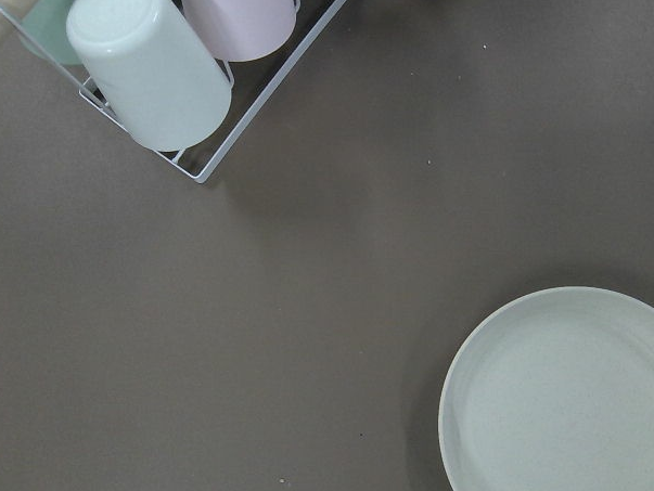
<question>What's the length of the vector from the point at x=430, y=30 to the point at x=651, y=224?
(A) 0.24 meters
(B) 0.12 meters</question>
<answer>A</answer>
<question>How far does the point at x=651, y=224 lie from the point of view of this shot?
(A) 0.39 meters
(B) 0.24 meters</question>
<answer>A</answer>
<question>How far is the point at x=500, y=273 from me, looking through this camera?
(A) 0.81 meters
(B) 0.39 meters</question>
<answer>B</answer>
